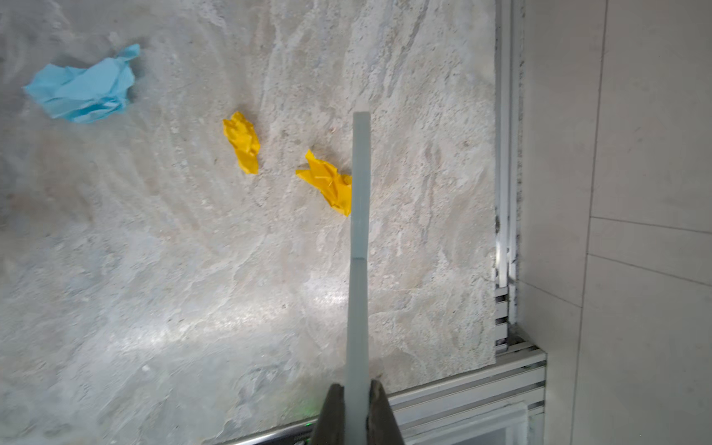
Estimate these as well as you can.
Question: how far between the spot at pixel [415, 73] and the edge rail at [505, 187]
Tell me briefly.
Answer: Roughly 171 mm in a straight line.

Question: How far from the camera would you say the spot at pixel [36, 201] is? Tell me briefly.
Answer: 222 mm or so.

Question: what depth is the edge rail at [505, 187] at
Tell me briefly.
Answer: 347 mm or so.

Question: Quick one: depth of the spot at pixel [655, 48]? Tell me briefly.
Answer: Approximately 236 mm.

